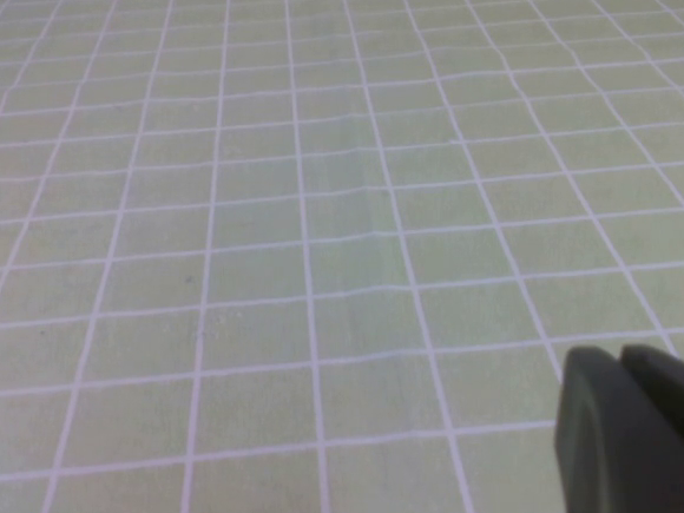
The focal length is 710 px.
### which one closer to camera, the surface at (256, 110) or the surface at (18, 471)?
surface at (18, 471)

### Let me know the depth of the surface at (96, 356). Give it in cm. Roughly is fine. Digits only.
30

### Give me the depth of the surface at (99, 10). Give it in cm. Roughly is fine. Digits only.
62

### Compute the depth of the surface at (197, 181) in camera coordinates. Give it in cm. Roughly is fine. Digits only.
40

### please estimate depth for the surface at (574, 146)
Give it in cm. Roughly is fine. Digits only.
41

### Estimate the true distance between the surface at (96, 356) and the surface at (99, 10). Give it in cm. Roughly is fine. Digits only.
41

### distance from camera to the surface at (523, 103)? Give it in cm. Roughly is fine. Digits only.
45

